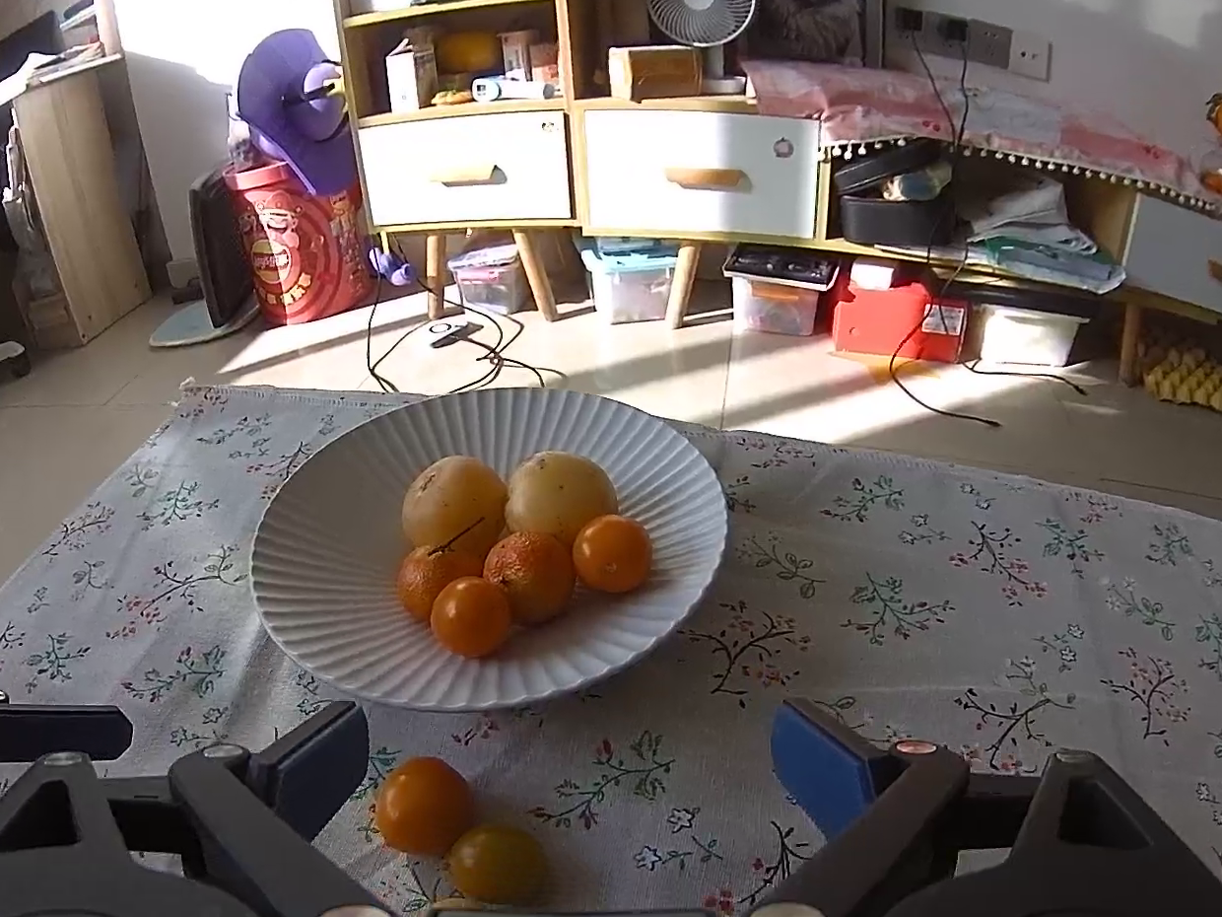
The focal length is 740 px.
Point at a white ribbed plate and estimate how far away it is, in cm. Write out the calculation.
Pixel: (331, 548)
Edge pixels: (252, 579), (726, 520)
Apparent size = sqrt((726 - 252)^2 + (579 - 520)^2) = 478 px
Physical size: about 19.5 cm
Depth = focal length * physical size / apparent size = 740 * 19.5 / 478 = 30.2 cm
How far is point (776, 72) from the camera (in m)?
0.91
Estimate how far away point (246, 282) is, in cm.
132.2
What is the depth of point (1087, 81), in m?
0.86
